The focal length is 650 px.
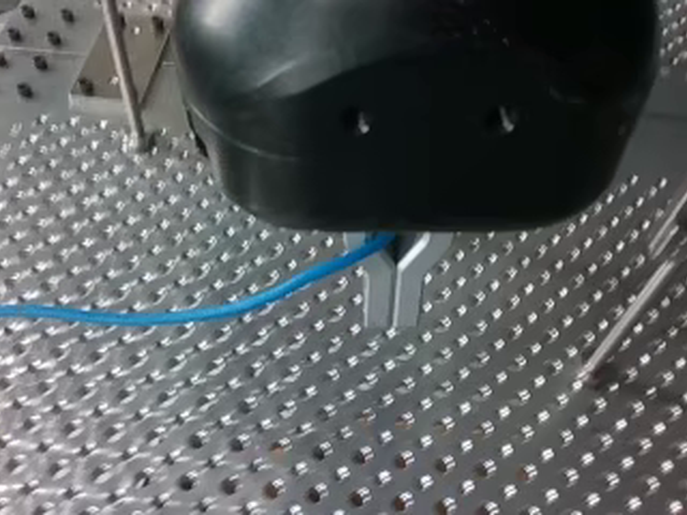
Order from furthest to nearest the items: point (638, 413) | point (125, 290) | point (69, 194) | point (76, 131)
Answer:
point (76, 131)
point (69, 194)
point (125, 290)
point (638, 413)

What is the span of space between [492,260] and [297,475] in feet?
0.578

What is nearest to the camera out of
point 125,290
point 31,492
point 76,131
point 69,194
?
point 31,492

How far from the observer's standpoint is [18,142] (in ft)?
1.413

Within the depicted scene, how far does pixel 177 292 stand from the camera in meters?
0.369

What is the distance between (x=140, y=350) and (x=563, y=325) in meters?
0.235

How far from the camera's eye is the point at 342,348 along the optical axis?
1.158 ft

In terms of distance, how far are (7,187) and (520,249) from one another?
0.322 metres

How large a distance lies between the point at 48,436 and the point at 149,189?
0.540 feet

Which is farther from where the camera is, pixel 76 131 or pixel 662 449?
pixel 76 131

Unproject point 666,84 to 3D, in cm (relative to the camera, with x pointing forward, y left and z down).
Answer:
(51.3, -25.1, -13.4)

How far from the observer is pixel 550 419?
1.101 ft

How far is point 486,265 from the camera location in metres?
0.394

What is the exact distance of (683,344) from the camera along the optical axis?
368 millimetres

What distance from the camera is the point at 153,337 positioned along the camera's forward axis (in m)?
0.349

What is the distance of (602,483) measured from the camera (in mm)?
320

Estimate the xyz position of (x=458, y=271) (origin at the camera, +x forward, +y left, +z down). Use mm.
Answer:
(390, -69, 8)

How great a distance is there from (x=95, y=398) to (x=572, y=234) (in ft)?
0.965

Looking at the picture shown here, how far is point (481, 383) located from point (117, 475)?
188mm

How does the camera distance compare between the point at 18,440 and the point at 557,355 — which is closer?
the point at 18,440

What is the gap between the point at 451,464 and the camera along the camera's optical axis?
1.038 ft

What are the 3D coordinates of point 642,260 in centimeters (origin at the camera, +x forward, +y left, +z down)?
(40.5, -18.4, 0.2)

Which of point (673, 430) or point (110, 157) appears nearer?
point (673, 430)
